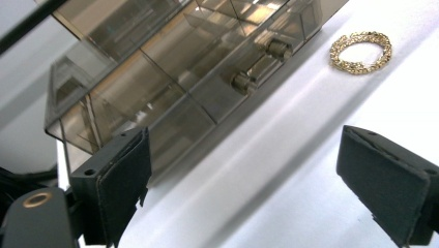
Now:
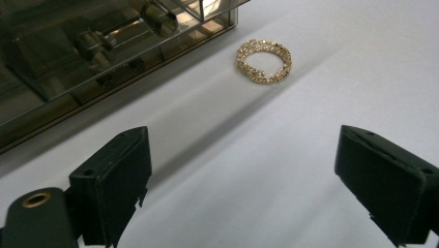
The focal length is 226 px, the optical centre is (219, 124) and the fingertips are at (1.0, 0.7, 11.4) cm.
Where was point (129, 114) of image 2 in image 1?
[249, 126]
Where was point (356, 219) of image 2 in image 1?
out of view
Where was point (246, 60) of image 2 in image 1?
[341, 57]
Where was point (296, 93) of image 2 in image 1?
[405, 74]
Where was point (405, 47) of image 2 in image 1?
out of view
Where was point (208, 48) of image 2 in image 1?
[300, 55]
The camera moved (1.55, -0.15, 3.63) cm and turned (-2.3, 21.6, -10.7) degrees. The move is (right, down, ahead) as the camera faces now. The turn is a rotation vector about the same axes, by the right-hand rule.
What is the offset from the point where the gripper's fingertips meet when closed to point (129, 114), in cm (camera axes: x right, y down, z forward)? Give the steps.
Match in image 1: (249, 126)
Lens distortion: small
Corrected for the turn = (249, 126) rotated by (2.3, -21.6, 10.7) degrees = (163, 114)
Parallax in x = 163 − 129 = 34 px
Pixels from centre = 163 − 219 = -56 px
Depth = (focal length × move right − pixels from centre × move ahead) / parallax = (226 × 1.55 − (-56) × 3.63) / 34 = (350.3 − (-203.28)) / 34 = 553.58 / 34 = 16.3 cm
Right of the camera = (x − centre x) × depth / focal length = (129 − 219) × 16.3 / 226 = -6.5 cm
Down from the camera = (y − centre y) × depth / focal length = (114 − 124) × 16.3 / 226 = -0.7 cm
Offset = (right, down, depth) − fingertips = (-6.5, -0.7, 16.3) − (1.0, 0.7, 11.4) = (-7.5, -1.4, 4.9) cm
Would the fingertips close on that exact spot? no
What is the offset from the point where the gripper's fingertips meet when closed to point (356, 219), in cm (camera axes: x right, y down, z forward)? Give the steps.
Match in image 1: out of view, so can't triangulate
Depth by eye ≈ 11.9 cm
Right of the camera = (x − centre x) × depth / focal length = (356 − 219) × 11.9 / 226 = 7.2 cm
Down from the camera = (y − centre y) × depth / focal length = (219 − 124) × 11.9 / 226 = 5.0 cm
Offset = (right, down, depth) − fingertips = (7.2, 5.0, 11.9) − (1.0, 0.7, 11.4) = (6.2, 4.3, 0.5) cm
Would the fingertips close on that exact spot? no
